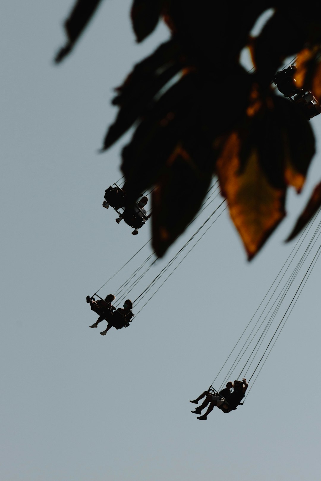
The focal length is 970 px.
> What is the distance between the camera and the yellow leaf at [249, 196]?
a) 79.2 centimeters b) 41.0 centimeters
a
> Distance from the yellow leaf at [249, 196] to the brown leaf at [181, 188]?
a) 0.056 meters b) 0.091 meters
a
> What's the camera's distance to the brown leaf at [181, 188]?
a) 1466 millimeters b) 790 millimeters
b
